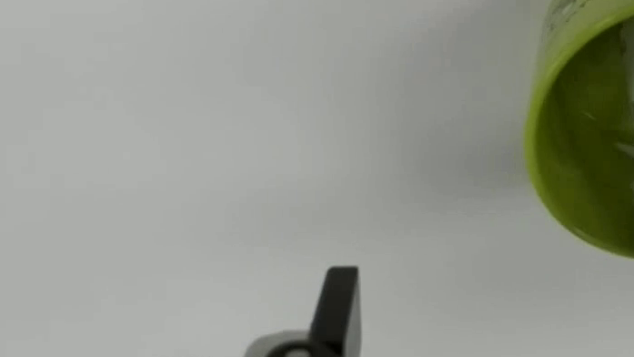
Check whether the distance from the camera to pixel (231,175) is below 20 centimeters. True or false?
False.

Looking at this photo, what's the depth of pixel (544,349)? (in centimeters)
About 35.7 centimeters from the camera.

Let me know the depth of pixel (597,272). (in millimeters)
The depth is 323 millimeters.

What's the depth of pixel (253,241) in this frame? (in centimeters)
The depth is 38.4 centimeters.

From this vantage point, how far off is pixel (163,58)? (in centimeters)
Around 34.1 centimeters.

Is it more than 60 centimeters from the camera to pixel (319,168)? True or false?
False.

